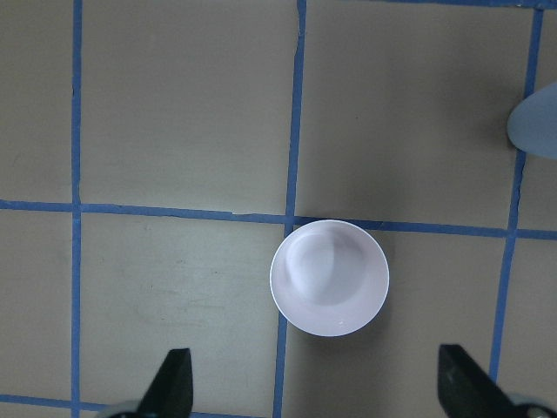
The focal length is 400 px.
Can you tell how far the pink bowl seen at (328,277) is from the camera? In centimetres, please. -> 44.9 centimetres
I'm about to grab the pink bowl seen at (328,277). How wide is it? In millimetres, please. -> 121 millimetres
